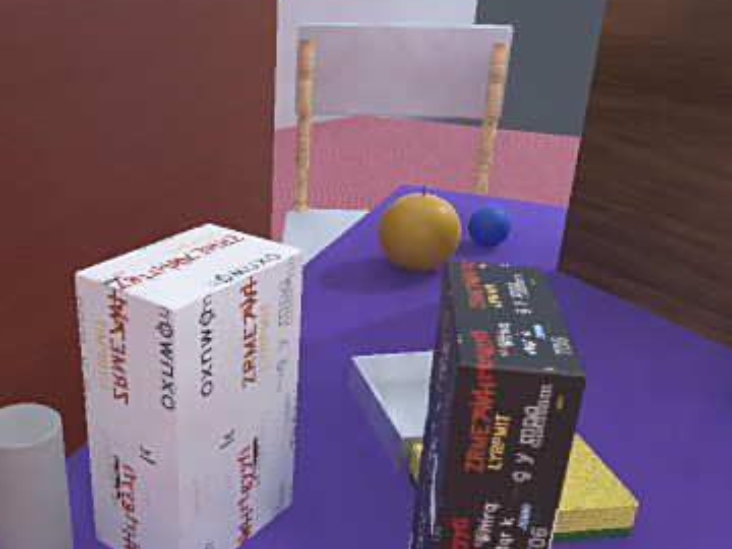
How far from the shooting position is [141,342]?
1.170 feet

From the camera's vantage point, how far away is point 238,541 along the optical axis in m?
0.432

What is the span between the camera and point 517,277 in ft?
1.059

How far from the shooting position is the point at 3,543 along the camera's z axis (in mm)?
386

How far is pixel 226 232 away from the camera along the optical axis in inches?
16.94

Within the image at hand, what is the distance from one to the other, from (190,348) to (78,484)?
0.174 m

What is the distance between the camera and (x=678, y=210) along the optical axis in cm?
73.6

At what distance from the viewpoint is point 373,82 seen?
1.738 metres

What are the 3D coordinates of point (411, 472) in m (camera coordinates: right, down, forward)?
(0.026, 0.120, 0.504)

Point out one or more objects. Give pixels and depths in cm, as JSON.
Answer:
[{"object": "box", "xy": [190, 395], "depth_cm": 36.3}, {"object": "ball", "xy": [489, 226], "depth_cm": 88.0}, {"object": "cylinder", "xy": [27, 489], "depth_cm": 37.3}]

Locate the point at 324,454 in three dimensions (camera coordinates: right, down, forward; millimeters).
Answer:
(-27, 114, 523)

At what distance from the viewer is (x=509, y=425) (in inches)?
10.31
